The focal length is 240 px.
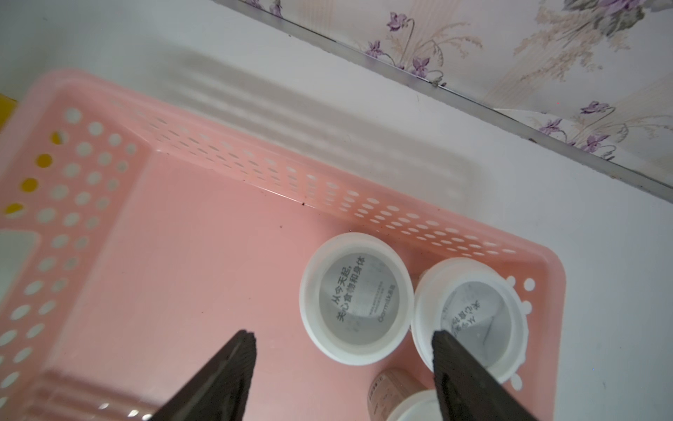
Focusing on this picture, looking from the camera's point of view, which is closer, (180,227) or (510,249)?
(510,249)

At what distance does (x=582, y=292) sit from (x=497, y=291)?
0.632 ft

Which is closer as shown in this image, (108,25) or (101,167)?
(101,167)

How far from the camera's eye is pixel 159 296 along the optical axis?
194mm

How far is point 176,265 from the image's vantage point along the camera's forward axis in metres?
0.200

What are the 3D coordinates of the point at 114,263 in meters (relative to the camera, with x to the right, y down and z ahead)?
(-0.184, 0.041, 0.195)

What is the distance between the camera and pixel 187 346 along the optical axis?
0.625 ft

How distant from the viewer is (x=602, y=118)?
0.898 ft

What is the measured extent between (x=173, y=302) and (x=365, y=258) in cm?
16.7

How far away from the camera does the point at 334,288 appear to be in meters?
0.140

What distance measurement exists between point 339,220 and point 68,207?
0.199 meters

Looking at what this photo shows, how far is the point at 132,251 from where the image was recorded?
7.79 inches

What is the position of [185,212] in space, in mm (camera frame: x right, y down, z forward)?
(-133, 2, 209)

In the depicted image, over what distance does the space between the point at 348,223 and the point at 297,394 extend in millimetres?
140

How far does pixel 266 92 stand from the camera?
0.249 metres

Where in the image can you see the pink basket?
[254,175]

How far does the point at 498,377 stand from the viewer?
0.455 ft
